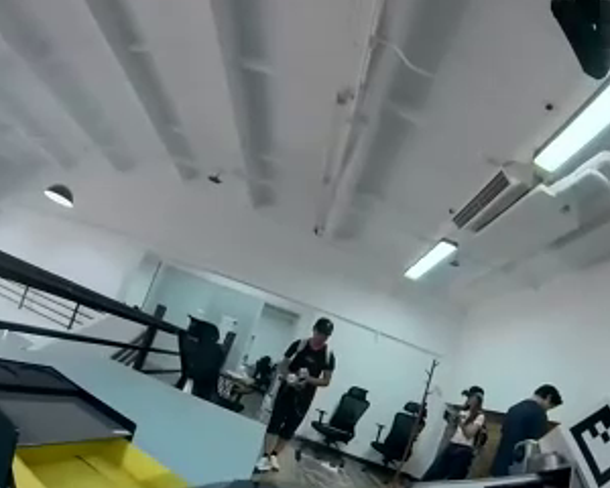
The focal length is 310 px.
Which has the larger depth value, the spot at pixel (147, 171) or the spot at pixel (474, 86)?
The spot at pixel (147, 171).
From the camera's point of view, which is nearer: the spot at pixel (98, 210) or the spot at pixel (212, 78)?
The spot at pixel (212, 78).
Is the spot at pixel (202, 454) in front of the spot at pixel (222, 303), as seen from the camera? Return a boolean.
True
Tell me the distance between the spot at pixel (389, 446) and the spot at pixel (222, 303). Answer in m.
3.49 meters.
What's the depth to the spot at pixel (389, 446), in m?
3.88 meters.
